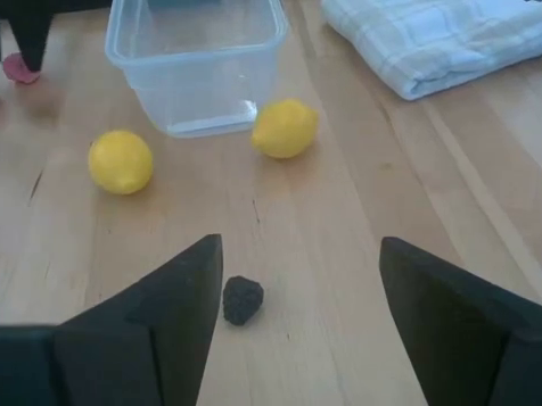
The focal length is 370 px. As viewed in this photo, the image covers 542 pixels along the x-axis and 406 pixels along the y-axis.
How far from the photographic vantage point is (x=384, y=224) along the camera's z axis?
0.820 feet

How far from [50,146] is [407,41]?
31.6 centimetres

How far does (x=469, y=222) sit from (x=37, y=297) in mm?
282

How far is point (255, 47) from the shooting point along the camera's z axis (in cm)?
23.7

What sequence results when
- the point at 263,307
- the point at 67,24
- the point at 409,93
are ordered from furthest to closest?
the point at 67,24
the point at 409,93
the point at 263,307

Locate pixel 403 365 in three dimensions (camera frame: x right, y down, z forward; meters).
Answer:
(0.070, 0.086, 0.196)

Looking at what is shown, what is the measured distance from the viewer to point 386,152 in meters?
0.29

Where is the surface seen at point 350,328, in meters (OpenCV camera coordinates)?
(0.044, 0.070, 0.209)

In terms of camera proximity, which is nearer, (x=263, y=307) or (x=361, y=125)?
(x=263, y=307)

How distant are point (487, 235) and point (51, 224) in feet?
0.97

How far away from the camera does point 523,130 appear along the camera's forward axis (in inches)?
11.75

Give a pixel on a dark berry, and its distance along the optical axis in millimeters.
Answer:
(241,301), 209 millimeters

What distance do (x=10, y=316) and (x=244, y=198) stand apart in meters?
0.16

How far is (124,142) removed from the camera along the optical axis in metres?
0.26

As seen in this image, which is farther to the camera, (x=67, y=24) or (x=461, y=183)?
(x=67, y=24)

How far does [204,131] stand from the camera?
12.02 inches

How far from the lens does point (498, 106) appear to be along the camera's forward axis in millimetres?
317

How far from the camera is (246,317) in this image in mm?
210

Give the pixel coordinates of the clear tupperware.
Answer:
[197, 55]
